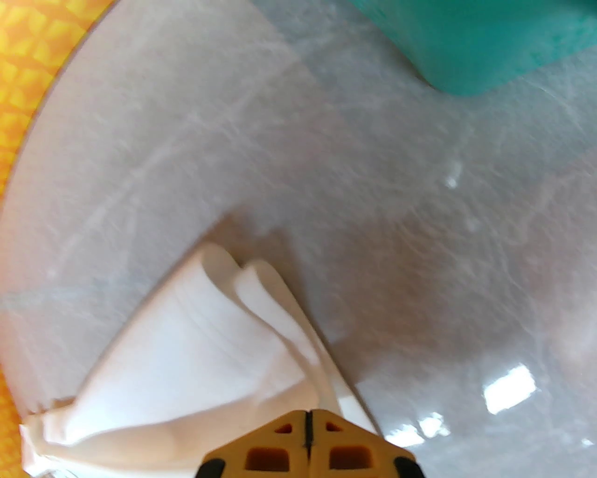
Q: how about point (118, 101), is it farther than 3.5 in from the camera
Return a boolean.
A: True
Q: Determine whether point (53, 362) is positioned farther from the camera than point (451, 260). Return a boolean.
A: True
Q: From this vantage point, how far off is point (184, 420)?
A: Approx. 5.9 in
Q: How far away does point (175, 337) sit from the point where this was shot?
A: Approx. 5.7 in
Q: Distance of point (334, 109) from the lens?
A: Approx. 4.5 in
